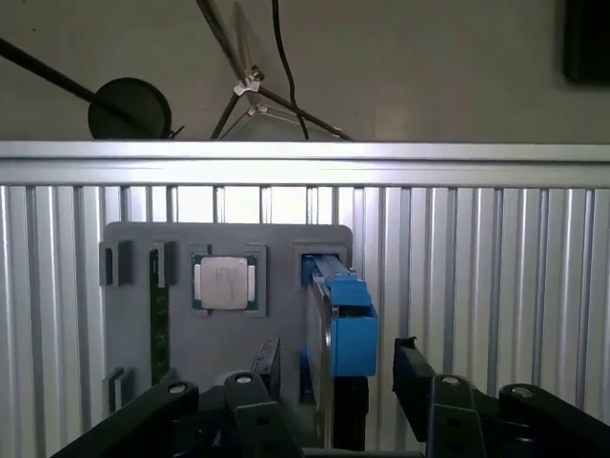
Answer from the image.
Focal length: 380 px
Which of the two, the point at (491, 301) or the point at (493, 14), is further from the camera? Reply in plain English.
The point at (493, 14), by depth.

Is the point at (315, 93) nearer than 0.6 m to the camera or not? Return a boolean.
False

Of the point at (532, 335) and the point at (303, 30), which sits deeper in the scene? Reply in plain English.
The point at (303, 30) lies farther out.

Depth of the point at (319, 115) from the viewer? Reply in plain English.
I'd estimate 1.098 m.

How far is the point at (55, 131) from me, looking through this camera? Reply in plain English.
About 1.090 m from the camera.

